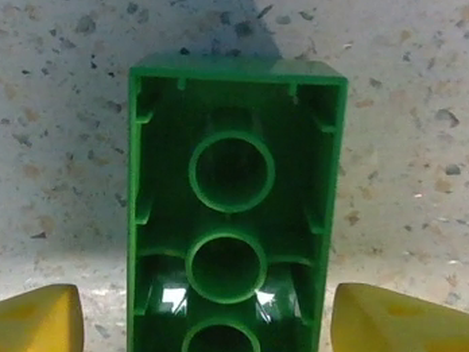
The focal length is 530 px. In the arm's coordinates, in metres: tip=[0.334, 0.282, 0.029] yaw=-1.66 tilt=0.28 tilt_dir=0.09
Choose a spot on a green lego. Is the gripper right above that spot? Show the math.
Green lego: at (231, 259)
Where the gripper would land: (206, 312)
Offset right in the picture: about 0.004 m
Offset up in the picture: about 0.010 m
Picture right, in the arm's axes = (cos(yaw), sin(yaw)) = (cos(-1.66), sin(-1.66)) = (-0.089, -0.996)
Picture up, in the arm's axes = (-sin(yaw), cos(yaw)) = (0.996, -0.089)
Move = offset right * picture right + offset up * picture up = 0.004 * (-0.089, -0.996) + 0.010 * (0.996, -0.089) = (0.010, -0.005) m
Goal = tip + move = (0.334, 0.282) + (0.010, -0.005) = (0.344, 0.277) m
Distance to move = sqrt(0.010^2 + (-0.005)^2) = 0.011 m
Lined up (within 0.02 m)? 0.011 < 0.02, so yes
